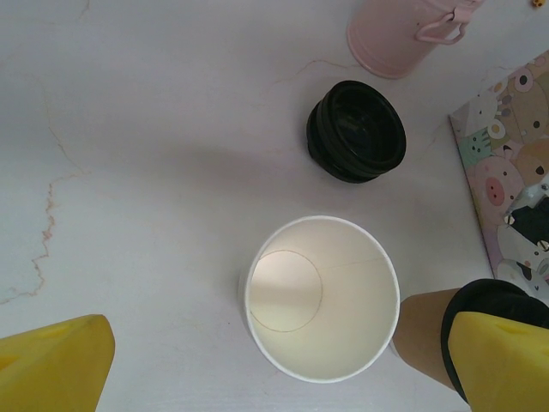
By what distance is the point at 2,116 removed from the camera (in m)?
0.27

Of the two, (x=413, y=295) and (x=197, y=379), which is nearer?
(x=197, y=379)

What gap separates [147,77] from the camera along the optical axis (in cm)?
30.4

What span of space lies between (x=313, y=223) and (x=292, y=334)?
0.10m

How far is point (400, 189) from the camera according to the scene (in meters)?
0.35

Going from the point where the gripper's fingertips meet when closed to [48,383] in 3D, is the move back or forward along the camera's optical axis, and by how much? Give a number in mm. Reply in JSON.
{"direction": "back", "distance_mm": 23}

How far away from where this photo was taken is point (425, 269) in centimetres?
33.3

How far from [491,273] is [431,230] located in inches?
3.26

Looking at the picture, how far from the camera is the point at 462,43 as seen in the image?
41.7 centimetres

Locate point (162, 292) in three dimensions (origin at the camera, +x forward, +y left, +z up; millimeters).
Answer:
(267, 89, -69)

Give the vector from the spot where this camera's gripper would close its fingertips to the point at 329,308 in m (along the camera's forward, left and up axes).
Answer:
(0.157, -0.039, -0.042)

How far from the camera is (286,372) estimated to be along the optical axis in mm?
166

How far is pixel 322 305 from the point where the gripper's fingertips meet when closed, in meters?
0.18

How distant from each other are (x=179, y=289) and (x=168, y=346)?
0.04m

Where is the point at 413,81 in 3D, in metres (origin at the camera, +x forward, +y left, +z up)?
(0.383, -0.159, 0.141)

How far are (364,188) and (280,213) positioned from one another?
9.2 cm

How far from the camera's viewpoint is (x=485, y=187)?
1.110 ft

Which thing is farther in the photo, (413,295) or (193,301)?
(413,295)

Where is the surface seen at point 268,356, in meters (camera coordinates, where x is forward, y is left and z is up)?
(0.165, 0.003, -0.074)

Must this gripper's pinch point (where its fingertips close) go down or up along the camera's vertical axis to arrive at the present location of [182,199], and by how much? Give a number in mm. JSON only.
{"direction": "up", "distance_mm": 40}

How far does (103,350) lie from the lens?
91 mm

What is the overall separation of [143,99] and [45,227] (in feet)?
0.44

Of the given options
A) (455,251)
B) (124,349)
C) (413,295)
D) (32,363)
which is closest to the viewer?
(32,363)

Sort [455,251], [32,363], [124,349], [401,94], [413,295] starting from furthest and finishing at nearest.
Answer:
[401,94] > [455,251] > [413,295] > [124,349] > [32,363]

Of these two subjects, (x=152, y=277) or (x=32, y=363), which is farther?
(x=152, y=277)

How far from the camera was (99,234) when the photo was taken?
0.27 m

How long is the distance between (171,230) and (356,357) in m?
0.17
